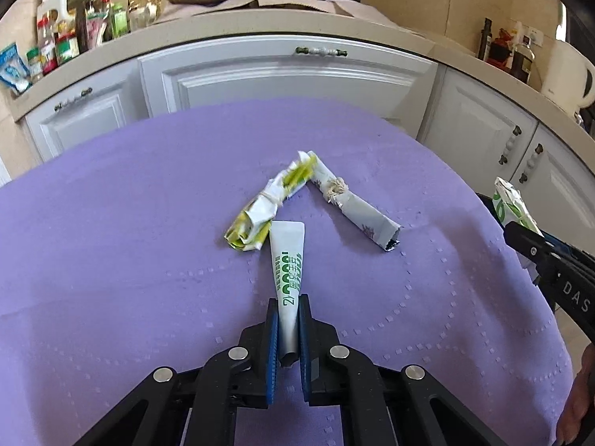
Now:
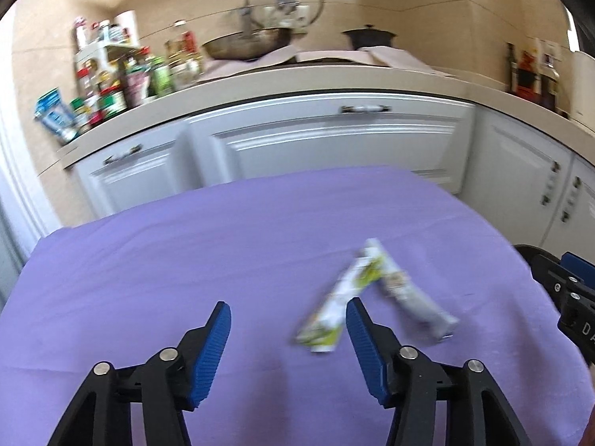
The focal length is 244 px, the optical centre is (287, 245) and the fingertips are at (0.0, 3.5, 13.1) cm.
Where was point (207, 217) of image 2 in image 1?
[148, 141]
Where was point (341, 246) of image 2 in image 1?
[281, 160]
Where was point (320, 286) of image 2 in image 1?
[255, 190]
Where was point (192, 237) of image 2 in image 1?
[131, 160]
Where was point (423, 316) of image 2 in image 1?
[365, 222]
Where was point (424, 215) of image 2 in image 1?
[370, 141]
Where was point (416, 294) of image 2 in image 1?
[356, 201]
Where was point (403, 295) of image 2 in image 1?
[343, 201]
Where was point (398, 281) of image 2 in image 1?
[336, 187]
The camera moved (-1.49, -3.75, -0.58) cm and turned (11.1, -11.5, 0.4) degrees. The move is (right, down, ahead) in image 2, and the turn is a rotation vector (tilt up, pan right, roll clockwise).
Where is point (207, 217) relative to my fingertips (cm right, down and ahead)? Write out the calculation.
Same point in image 1: (148, 141)
Lens distortion: too large to triangulate
Depth: about 30.0 cm
Right of the camera: about -10.2 cm
Down from the camera: about -3.6 cm
Offset = (right, down, depth) - fingertips = (-10.2, -3.6, 30.0) - (0.0, 3.5, 13.1) = (-10.2, -7.1, 16.9) cm
Between the fingers? no
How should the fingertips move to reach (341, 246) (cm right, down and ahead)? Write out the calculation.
Same point in image 1: (281, 160)
Lens distortion: too large to triangulate
Depth: about 23.2 cm
Right of the camera = (x - centre x) * depth / focal length = (341 - 287) * 23.2 / 244 = 5.1 cm
Down from the camera = (y - centre y) * depth / focal length = (246 - 245) * 23.2 / 244 = 0.1 cm
Offset = (right, down, depth) - fingertips = (5.1, 0.1, 23.2) - (0.0, 3.5, 13.1) = (5.1, -3.4, 10.1) cm
Between the fingers? no
